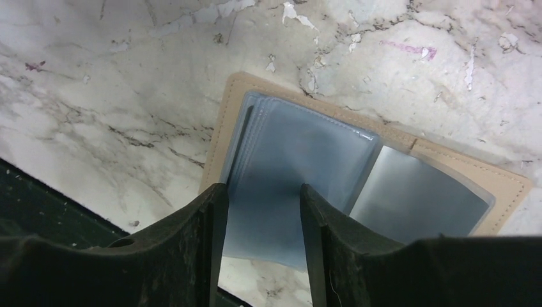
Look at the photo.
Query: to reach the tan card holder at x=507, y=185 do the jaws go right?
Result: yes
